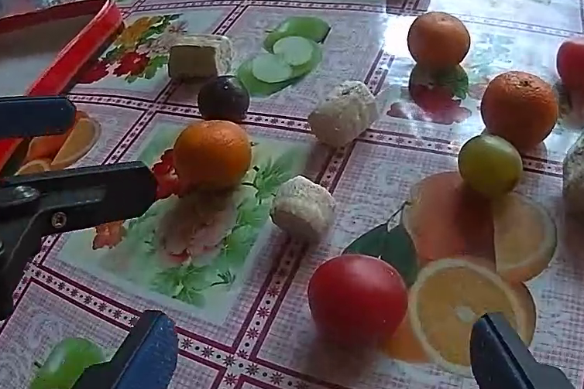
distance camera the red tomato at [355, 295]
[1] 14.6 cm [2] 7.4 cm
[1]
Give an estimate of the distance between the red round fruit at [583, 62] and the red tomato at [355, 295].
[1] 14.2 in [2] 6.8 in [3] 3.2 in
[2]
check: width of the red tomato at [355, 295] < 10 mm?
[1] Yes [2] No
[2]
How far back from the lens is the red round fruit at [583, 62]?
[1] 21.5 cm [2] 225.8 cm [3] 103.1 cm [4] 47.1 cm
[1]
